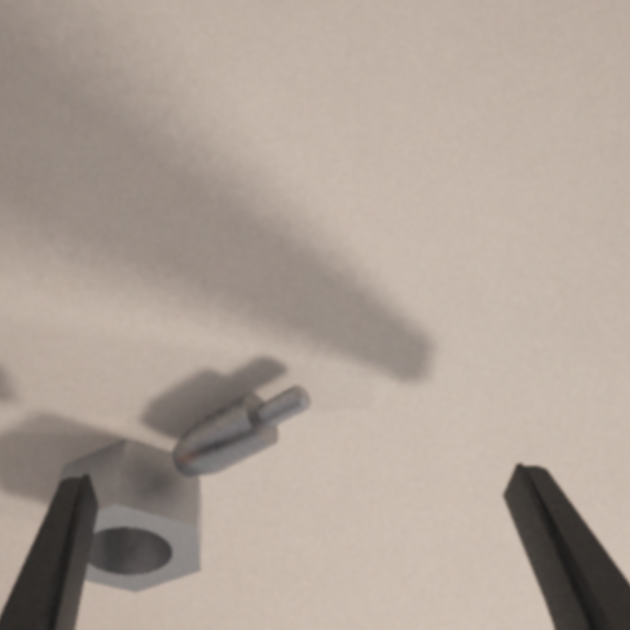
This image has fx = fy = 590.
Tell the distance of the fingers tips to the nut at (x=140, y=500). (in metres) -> 0.034 m away.
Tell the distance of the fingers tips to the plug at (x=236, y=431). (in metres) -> 0.016 m away.
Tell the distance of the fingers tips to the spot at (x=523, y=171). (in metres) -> 0.069 m away.
